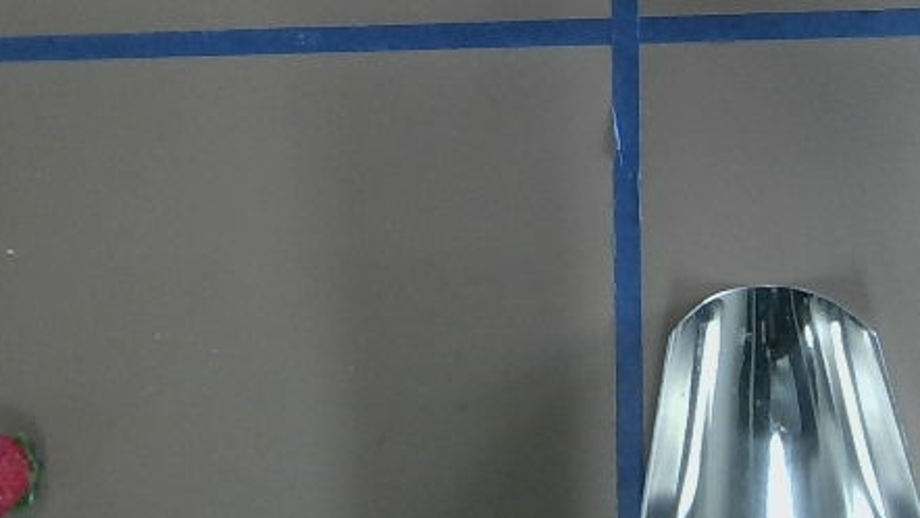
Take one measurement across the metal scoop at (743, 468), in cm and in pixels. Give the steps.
Real size ≈ 8.8 cm
Endpoints: (646, 468), (910, 468)
Size in the image = 910 - 646 = 264 px
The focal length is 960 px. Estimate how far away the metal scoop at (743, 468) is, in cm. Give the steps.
Depth = focal length × real size / size in the image = 960 × 8.8 / 264 = 32.0 cm
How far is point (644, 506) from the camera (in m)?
0.328
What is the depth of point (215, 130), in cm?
36.6
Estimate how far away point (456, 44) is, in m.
0.357
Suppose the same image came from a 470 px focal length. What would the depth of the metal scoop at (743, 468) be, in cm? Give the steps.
Depth = focal length × real size / size in the image = 470 × 8.8 / 264 = 15.7 cm
